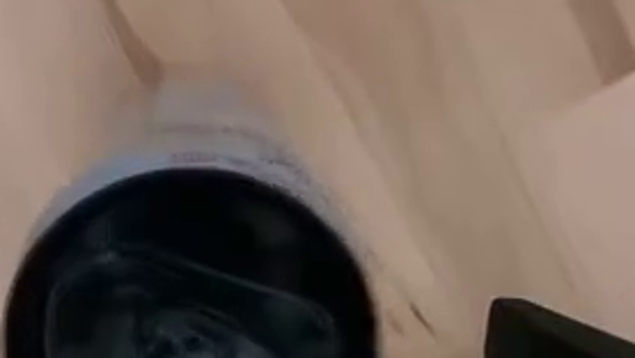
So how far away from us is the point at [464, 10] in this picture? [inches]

10.1 in

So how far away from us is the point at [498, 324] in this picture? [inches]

4.5 in

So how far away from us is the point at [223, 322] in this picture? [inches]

4.6 in

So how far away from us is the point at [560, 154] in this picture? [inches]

10.7 in

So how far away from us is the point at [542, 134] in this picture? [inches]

10.6 in

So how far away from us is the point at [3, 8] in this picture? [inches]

9.1 in

